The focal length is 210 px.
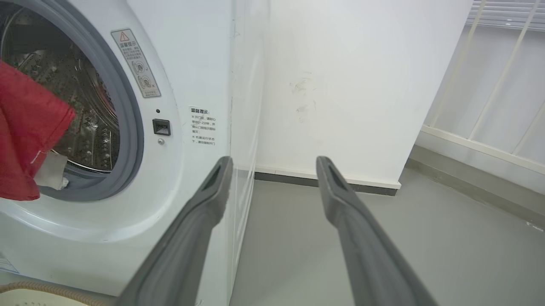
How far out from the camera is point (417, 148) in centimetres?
139.1

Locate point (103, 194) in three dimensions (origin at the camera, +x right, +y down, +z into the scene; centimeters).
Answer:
(-28.7, 7.5, 35.2)

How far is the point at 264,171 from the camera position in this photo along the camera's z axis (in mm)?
1003

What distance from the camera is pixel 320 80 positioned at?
0.810 meters

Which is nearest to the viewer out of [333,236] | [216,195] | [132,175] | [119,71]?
[216,195]

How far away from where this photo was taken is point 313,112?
86.7 cm

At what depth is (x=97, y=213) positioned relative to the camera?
1.246 feet

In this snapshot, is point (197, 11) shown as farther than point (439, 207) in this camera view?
No

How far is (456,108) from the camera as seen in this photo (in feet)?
3.958

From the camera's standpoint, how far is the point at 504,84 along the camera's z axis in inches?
41.09

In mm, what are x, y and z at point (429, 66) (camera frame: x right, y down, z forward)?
(578, -307, 751)

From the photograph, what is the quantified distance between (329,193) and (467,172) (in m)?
1.527

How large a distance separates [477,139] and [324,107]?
3.422ft

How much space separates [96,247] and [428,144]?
1.706 meters

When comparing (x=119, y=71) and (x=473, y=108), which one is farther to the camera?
(x=473, y=108)

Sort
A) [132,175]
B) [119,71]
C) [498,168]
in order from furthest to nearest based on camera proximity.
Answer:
1. [498,168]
2. [132,175]
3. [119,71]

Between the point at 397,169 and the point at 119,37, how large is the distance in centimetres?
104.4

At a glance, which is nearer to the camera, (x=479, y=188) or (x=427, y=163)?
(x=479, y=188)

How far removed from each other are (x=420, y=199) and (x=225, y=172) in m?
1.180

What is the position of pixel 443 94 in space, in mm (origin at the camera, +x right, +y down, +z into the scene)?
(1001, -325, 1196)

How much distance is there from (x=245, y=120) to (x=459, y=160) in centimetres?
150.8

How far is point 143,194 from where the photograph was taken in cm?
35.2

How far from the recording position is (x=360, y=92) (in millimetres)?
814
